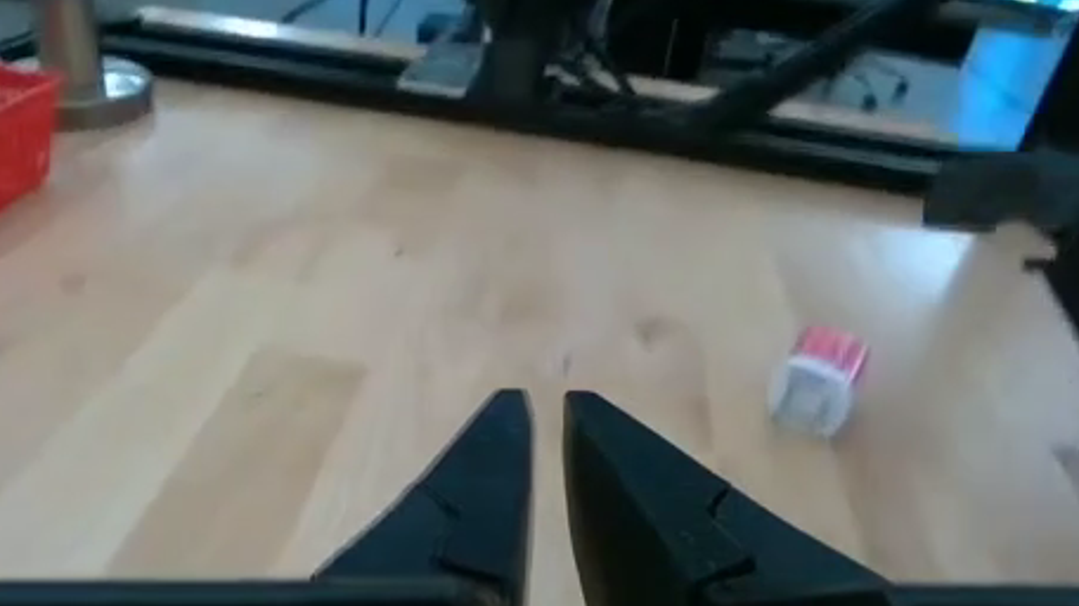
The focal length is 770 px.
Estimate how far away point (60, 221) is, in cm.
38.4
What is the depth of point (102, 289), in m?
0.339
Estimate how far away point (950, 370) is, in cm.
34.9
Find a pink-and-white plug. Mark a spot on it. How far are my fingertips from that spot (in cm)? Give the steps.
Where the fingertips would meet: at (543, 417), depth ≈ 11.0 cm
Pink-and-white plug: at (819, 382), depth ≈ 29.1 cm
Forward = object depth - fingertip depth = 29.1 - 11.0 = 18.1 cm
Right of the fingertips ≈ 12.2 cm
Down from the fingertips ≈ 1.9 cm
Straight-line distance = √(forward² + right² + down²) = √(18.1² + 12.2² + 1.9²) = 21.9 cm
